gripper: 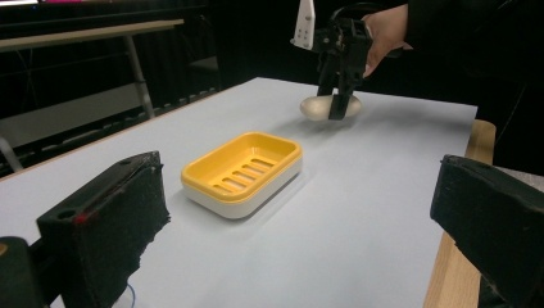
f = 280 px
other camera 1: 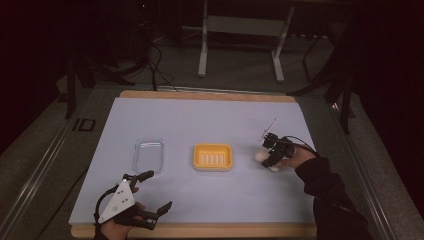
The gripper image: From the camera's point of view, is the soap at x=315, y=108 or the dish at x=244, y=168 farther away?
soap
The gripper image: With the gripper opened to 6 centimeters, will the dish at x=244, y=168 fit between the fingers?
nope
